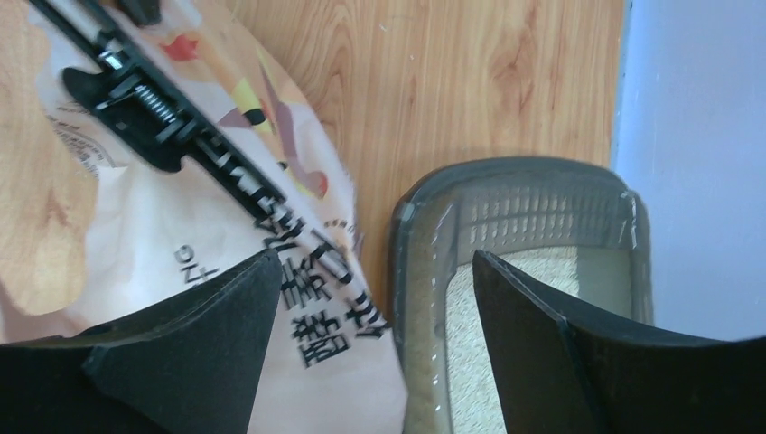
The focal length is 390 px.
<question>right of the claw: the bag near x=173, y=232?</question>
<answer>No.</answer>
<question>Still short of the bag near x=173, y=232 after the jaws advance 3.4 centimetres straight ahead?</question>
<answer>No.</answer>
